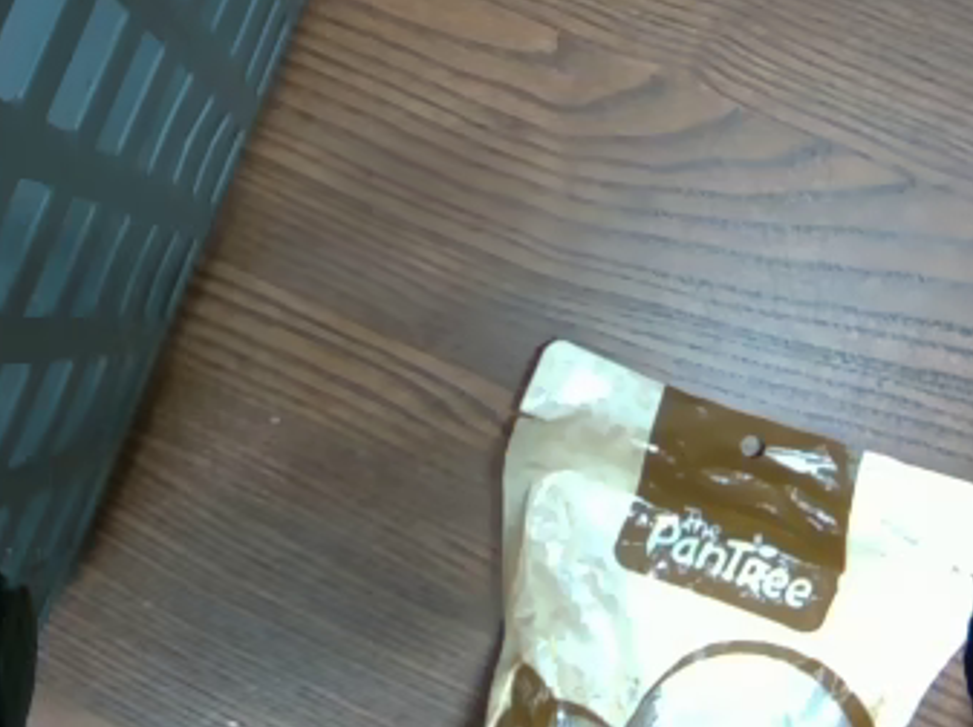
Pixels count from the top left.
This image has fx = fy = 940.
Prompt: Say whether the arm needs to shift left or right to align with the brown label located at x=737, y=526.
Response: right

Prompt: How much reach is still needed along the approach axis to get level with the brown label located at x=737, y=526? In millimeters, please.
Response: 166

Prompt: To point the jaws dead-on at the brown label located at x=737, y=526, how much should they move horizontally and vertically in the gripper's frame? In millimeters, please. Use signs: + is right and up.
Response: [87, -130]

